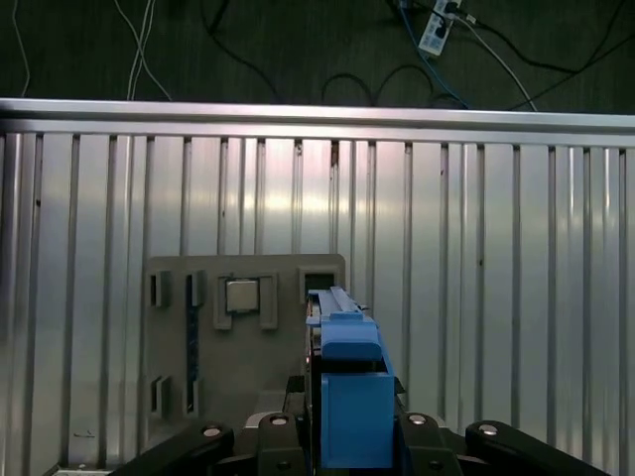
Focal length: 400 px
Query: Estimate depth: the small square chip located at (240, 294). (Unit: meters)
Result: 0.403 meters
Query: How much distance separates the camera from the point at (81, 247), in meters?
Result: 0.418 meters
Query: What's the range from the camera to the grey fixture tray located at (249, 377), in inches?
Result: 16.1 inches
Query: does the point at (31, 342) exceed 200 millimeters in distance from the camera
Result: yes
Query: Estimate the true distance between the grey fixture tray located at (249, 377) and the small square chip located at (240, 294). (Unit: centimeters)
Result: 8.8 centimeters
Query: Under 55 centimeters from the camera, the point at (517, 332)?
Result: yes
